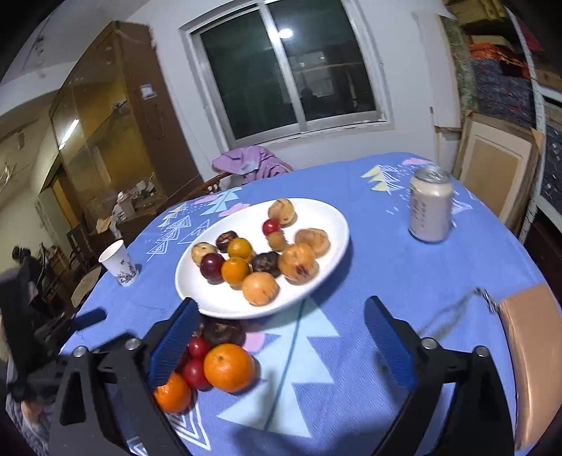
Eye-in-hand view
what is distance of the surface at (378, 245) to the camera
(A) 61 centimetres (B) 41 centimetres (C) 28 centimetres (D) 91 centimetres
(C) 28 centimetres
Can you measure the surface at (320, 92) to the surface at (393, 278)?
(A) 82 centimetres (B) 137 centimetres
(B) 137 centimetres
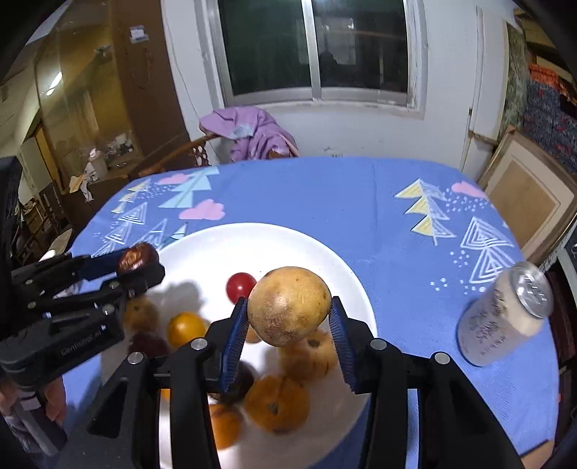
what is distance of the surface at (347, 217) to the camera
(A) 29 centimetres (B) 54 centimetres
(A) 29 centimetres
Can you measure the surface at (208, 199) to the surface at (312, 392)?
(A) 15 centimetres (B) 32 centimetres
(B) 32 centimetres
